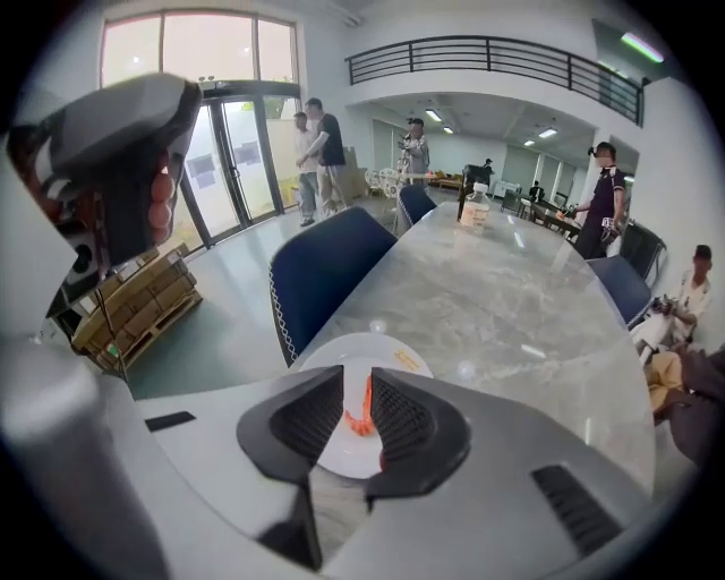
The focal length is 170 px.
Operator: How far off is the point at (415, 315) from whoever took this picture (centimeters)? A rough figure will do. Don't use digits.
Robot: Twenty-five centimetres
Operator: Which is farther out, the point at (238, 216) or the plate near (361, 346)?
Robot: The point at (238, 216)
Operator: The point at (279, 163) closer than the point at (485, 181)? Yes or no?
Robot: No
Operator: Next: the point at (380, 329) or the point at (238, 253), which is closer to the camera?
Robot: The point at (380, 329)
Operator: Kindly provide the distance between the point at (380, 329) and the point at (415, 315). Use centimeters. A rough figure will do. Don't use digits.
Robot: Six centimetres
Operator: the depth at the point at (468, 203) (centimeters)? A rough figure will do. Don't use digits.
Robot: Forty-two centimetres
